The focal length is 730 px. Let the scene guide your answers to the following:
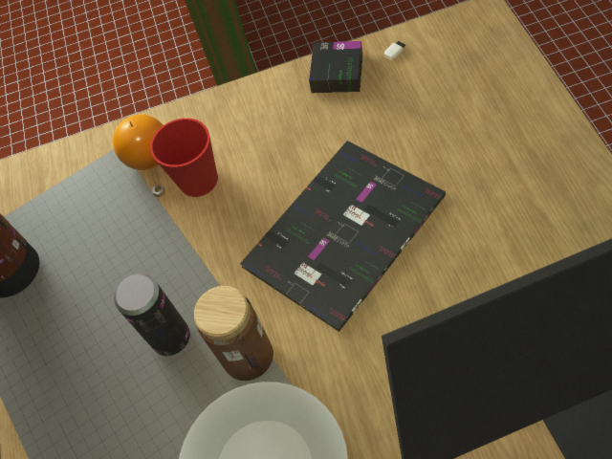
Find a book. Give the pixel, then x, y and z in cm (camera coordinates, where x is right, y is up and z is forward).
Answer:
(342,233), at (4.9, -0.6, 97.6)

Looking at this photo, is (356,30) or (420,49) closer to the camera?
(420,49)

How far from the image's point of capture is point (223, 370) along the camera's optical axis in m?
0.912

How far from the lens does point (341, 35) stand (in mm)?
2397

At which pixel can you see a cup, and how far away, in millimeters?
[183,149], 1054 millimeters

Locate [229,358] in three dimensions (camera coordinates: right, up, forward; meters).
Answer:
(-0.087, -0.146, 0.829)

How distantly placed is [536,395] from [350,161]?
0.482 meters

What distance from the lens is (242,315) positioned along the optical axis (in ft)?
2.586

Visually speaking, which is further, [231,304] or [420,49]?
[420,49]

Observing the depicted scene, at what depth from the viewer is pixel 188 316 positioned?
0.958 meters

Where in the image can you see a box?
[336, 67]

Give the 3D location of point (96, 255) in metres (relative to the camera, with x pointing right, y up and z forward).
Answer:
(-0.296, -0.037, 1.030)

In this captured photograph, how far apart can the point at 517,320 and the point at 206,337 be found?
16.32 inches

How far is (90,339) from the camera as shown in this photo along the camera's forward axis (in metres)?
0.962

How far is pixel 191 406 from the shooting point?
2.931 feet

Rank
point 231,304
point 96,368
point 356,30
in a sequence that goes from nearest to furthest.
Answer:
point 231,304 → point 96,368 → point 356,30

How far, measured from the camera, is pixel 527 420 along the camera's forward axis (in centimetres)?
70.8

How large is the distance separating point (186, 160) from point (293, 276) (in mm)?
255

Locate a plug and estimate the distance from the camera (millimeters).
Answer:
[394,51], 1130 millimeters

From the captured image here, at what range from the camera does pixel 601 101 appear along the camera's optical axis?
2104 millimetres

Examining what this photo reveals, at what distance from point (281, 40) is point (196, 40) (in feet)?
0.982
